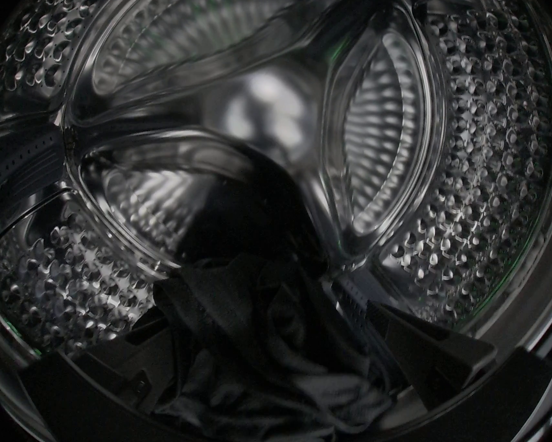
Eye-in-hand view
Along the camera's viewing axis, pixel (370,241) is 25.1 cm out.
In camera coordinates, pixel (367,294) has a depth of 19.4 cm.
The camera sees pixel (405,249) at a depth of 21.5 cm.
Of the two, pixel (324,229) and pixel (223,177), the farther is pixel (324,229).
